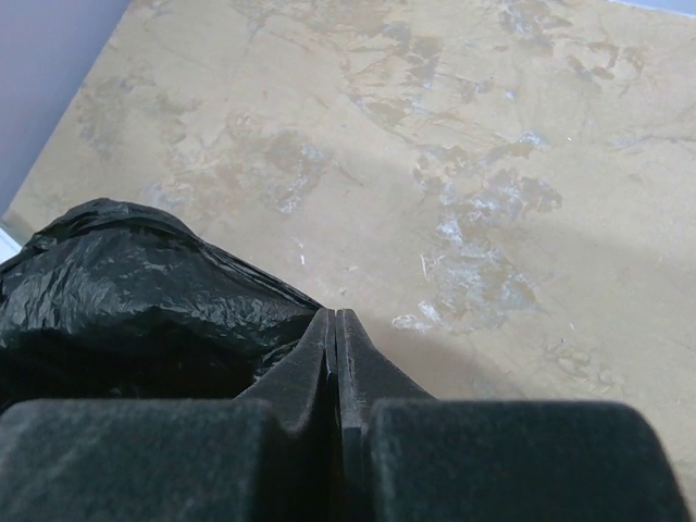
1. Let me know the depth of point (103, 53). (in centimetres) Round it. Use a full sentence.
The photo places point (103, 53) at a depth of 62 centimetres.
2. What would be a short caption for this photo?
Gripper at a black plastic bag
3. closer one? point (473, 71) / point (566, 349)
Use a full sentence.
Looking at point (473, 71) and point (566, 349), the camera sits closer to point (566, 349).
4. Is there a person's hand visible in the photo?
No, there is no hand in view.
5. Depth reading at the bag located at (111, 294)? (in centimetres) Round it. Use a full sentence.
The depth of the bag located at (111, 294) is 17 centimetres.
6. I need the actual distance from the bag located at (111, 294) to point (548, 218), not the on-screen one. (in centimetres) Round it. Use a full sentence.
The segment joining the bag located at (111, 294) and point (548, 218) has a length of 33 centimetres.
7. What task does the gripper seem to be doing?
Handling a black plastic bag
